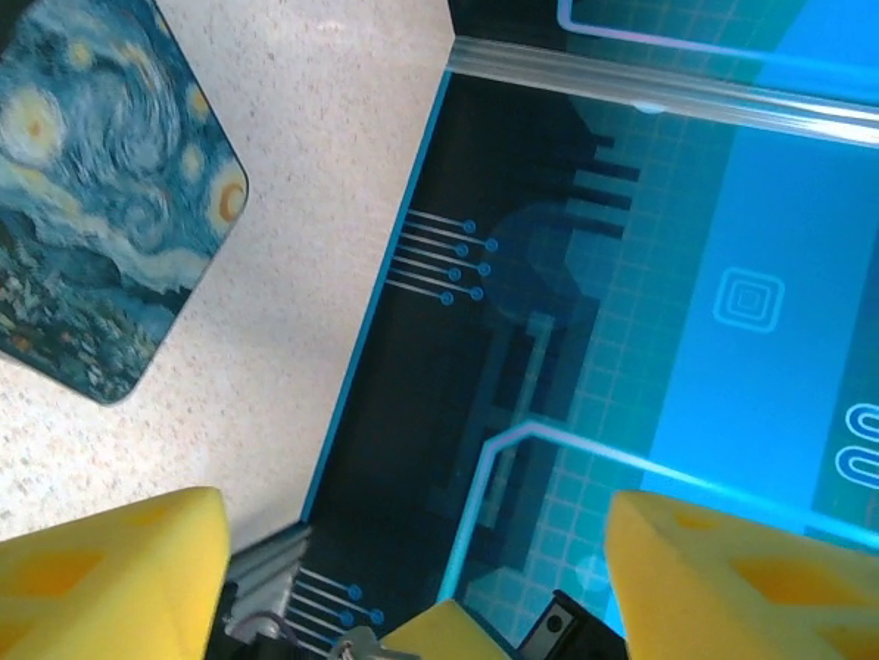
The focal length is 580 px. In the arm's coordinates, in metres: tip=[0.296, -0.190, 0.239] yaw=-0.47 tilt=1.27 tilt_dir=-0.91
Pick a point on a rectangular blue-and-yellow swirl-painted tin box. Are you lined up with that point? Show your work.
Rectangular blue-and-yellow swirl-painted tin box: at (68, 204)
Spot straight below the gripper: left of the image
Error right in the image ≈ 0.071 m
Error up in the image ≈ -0.034 m
Image right, in the arm's axes = (cos(yaw), sin(yaw)) = (cos(-0.47), sin(-0.47)) = (0.892, -0.453)
Image up, in the arm's axes = (-sin(yaw), cos(yaw)) = (0.453, 0.892)
Move = error right × image right + error up × image up = 0.071 × (0.892, -0.453) + (-0.034) × (0.453, 0.892) = (0.048, -0.062) m
New position = tip + move = (0.296, -0.190) + (0.048, -0.062) = (0.344, -0.252) m
Length of the move = √(0.048² + (-0.062)²) = 0.078 m
Lined up (within 0.02 m)? 0.078 ≥ 0.02, so no
